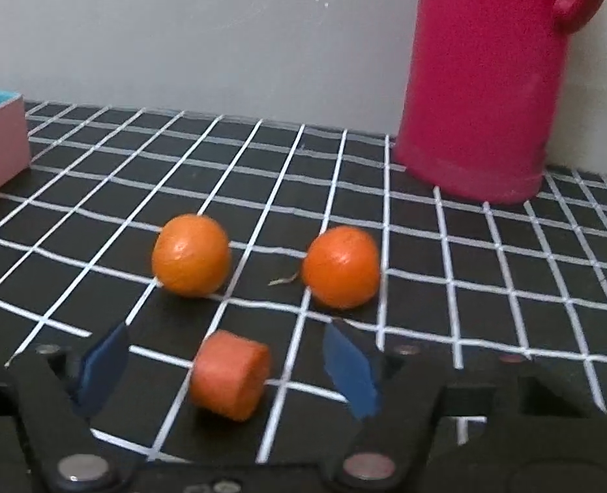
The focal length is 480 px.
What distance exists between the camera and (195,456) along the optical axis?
163 millimetres

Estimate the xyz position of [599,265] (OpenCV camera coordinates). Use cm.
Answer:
(21.0, 1.6, 29.6)

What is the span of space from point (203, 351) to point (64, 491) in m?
0.120

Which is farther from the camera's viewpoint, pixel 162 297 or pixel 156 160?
pixel 156 160

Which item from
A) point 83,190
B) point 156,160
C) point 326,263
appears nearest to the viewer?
point 326,263

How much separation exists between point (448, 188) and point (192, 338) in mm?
230

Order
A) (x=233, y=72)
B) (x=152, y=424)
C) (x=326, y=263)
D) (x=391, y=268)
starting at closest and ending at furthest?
1. (x=152, y=424)
2. (x=326, y=263)
3. (x=391, y=268)
4. (x=233, y=72)

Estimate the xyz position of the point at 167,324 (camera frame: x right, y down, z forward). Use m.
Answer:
(-0.062, 0.037, 0.218)

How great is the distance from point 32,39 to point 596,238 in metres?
0.596

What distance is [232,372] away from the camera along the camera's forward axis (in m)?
0.164

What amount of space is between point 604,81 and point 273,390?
0.439 m

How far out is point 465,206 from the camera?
0.344 m

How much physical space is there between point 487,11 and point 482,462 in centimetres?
31.1

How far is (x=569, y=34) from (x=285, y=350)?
28.5 centimetres

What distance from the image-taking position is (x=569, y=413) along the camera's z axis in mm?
75

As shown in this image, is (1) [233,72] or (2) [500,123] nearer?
(2) [500,123]

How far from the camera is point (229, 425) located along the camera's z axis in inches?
6.96

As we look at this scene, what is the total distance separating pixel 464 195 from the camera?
0.353 meters

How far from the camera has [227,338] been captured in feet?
0.573

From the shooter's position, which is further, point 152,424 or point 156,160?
point 156,160

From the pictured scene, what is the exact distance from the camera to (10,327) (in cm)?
19.6

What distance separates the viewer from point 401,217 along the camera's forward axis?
32.1 centimetres

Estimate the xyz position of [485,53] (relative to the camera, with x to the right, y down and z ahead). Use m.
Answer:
(0.131, -0.129, 0.302)
